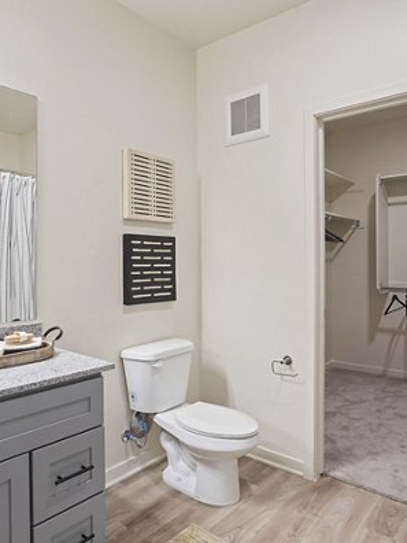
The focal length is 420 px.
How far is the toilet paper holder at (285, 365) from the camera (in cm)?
247.7
